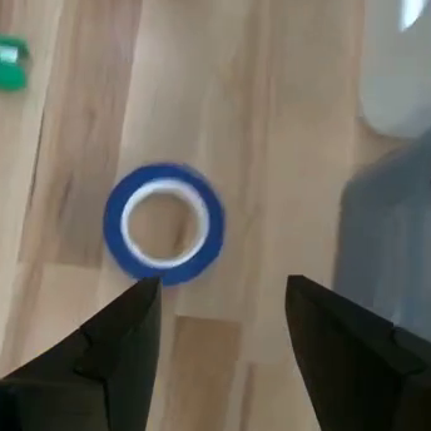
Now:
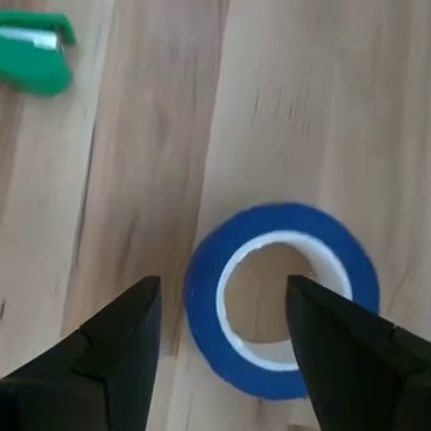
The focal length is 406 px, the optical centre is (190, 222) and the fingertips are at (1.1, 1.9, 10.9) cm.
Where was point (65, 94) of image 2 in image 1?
[22, 92]
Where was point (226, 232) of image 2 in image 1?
[129, 180]
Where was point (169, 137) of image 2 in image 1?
[96, 123]
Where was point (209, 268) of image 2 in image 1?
[118, 203]
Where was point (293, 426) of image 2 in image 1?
[179, 317]
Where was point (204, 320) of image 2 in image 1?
[114, 235]
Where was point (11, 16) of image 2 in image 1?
out of view
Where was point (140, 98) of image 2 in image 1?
[76, 98]
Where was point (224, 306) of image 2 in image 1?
[126, 226]
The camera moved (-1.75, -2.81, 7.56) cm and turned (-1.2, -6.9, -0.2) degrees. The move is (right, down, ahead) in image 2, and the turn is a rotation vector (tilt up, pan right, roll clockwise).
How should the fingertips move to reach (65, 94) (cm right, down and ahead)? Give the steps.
In image 1: (22, 92)
Lens distortion: small, but the parallax is too slight for a reliable depth
Estimated depth ~ 15.2 cm
Right of the camera = (x - centre x) * depth / focal length = (65 - 190) * 15.2 / 406 = -4.7 cm
Down from the camera = (y - centre y) * depth / focal length = (94 - 222) * 15.2 / 406 = -4.8 cm
From the fingertips = (right, down, depth) - fingertips = (-4.7, -4.8, 15.2) - (1.1, 1.9, 10.9) = (-5.8, -6.7, 4.3) cm
Between the fingers? no
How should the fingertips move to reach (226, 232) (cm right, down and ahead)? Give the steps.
In image 1: (129, 180)
Lens distortion: small
Corrected for the turn = (129, 180) rotated by (1.2, 6.9, 0.2) degrees = (178, 172)
Parallax in y = 172 - 232 = -60 px
Pixels from centre = 172 - 222 = -50 px
Depth = (focal length * move down - pixels from centre * move ahead) / parallax = (406 * (-2.81) - (-50) * 7.56) / (-60) = (-1140.86 - (-378)) / (-60) = -762.86 / (-60) = 12.7 cm
Right of the camera = (x - centre x) * depth / focal length = (226 - 190) * 12.7 / 406 = 1.1 cm
Down from the camera = (y - centre y) * depth / focal length = (232 - 222) * 12.7 / 406 = 0.3 cm
From the fingertips = (right, down, depth) - fingertips = (1.1, 0.3, 12.7) - (1.1, 1.9, 10.9) = (0.0, -1.6, 1.8) cm
Between the fingers? no
